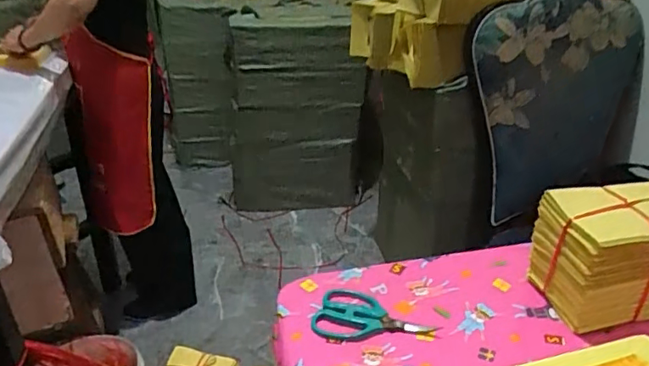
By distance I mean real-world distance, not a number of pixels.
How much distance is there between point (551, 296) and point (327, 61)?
1561mm

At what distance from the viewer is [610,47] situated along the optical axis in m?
1.23

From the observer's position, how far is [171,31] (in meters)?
2.68

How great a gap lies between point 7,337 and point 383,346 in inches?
26.30

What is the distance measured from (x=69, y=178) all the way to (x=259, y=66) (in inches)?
31.67

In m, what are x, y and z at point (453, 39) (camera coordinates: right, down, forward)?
(0.288, -0.320, 1.217)

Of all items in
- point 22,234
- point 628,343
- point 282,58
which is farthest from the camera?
point 282,58

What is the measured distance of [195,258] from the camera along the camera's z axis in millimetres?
1993

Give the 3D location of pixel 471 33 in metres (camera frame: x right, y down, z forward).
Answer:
(0.320, -0.325, 1.186)

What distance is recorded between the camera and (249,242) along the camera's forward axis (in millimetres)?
2151

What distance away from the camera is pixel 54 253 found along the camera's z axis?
4.242 ft

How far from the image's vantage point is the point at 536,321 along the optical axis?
667 millimetres

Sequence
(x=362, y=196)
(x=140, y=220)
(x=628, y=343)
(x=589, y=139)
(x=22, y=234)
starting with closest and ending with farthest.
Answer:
1. (x=628, y=343)
2. (x=22, y=234)
3. (x=589, y=139)
4. (x=140, y=220)
5. (x=362, y=196)

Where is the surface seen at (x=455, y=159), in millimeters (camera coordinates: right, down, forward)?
(326, -59, 1350)

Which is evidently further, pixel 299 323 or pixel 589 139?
pixel 589 139

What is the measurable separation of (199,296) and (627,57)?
1417 mm

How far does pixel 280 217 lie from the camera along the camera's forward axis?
7.348 feet

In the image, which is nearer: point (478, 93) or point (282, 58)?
point (478, 93)

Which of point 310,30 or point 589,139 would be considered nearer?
point 589,139

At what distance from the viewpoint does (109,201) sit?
162.0 cm

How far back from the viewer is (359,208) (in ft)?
7.62

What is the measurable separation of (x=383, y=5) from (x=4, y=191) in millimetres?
985

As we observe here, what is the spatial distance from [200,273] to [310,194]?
666 millimetres
